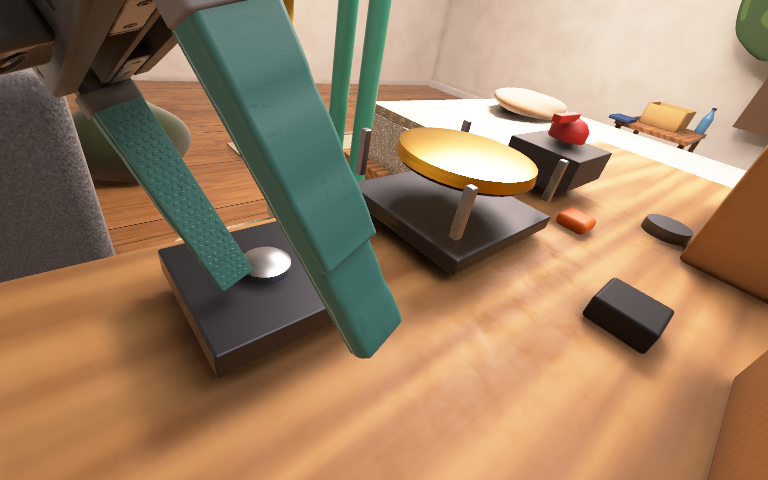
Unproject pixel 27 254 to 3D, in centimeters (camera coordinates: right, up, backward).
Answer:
(-106.3, -4.3, -104.5)

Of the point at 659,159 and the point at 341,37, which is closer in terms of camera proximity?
the point at 341,37

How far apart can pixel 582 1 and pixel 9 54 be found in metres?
5.218

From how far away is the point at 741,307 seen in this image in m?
0.417

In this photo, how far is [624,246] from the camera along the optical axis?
0.496m

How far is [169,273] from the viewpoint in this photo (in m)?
0.254

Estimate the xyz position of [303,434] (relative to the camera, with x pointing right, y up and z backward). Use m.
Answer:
(-0.049, -0.119, -0.214)

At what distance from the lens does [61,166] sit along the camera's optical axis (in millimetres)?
990

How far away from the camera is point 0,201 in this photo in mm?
944

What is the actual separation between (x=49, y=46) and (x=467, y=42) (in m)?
5.877

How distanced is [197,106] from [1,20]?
3.372 meters

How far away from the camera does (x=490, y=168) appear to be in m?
0.369

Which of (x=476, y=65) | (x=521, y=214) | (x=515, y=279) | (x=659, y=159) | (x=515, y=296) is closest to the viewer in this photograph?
(x=515, y=296)

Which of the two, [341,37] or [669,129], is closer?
[341,37]

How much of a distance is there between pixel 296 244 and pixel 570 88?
509.4 centimetres

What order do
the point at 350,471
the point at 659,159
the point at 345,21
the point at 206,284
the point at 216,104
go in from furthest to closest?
the point at 659,159, the point at 345,21, the point at 206,284, the point at 350,471, the point at 216,104

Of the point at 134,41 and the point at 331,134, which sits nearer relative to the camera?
the point at 331,134

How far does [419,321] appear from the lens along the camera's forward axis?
30.8cm

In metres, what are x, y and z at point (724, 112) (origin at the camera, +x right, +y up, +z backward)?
(3.251, 1.217, -3.346)

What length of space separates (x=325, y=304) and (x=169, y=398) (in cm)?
16.2

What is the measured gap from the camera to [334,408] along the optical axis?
230mm

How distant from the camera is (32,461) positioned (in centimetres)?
18.0

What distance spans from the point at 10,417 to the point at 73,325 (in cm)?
6.6
